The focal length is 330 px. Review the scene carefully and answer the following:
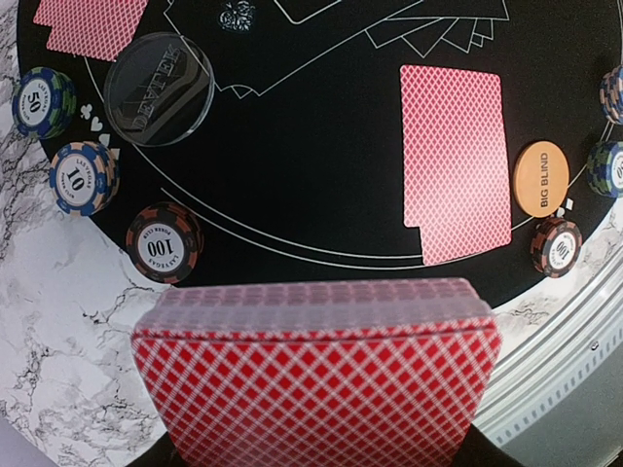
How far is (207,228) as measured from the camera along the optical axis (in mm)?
170

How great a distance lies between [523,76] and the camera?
155 mm

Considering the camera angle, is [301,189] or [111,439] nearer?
[301,189]

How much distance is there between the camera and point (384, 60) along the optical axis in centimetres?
15.0

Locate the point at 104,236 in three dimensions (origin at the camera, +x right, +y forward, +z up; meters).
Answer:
(-0.127, 0.168, 0.002)

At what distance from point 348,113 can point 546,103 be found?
0.429 ft

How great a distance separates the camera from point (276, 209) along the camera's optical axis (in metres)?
0.170

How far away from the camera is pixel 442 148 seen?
0.165 m

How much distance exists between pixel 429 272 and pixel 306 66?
134 millimetres

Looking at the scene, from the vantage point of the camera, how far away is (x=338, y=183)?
0.550 ft

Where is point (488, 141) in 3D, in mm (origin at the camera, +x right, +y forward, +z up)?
(98, 165, 56)

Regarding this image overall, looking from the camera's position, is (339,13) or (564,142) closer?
(339,13)

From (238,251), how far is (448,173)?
123 mm

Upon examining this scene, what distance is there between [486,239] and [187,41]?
0.200 m

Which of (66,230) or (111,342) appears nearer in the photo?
(66,230)

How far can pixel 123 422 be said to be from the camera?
21.4 cm

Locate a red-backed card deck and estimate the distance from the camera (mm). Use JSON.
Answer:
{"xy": [316, 375], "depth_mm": 50}

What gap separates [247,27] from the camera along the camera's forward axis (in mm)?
140
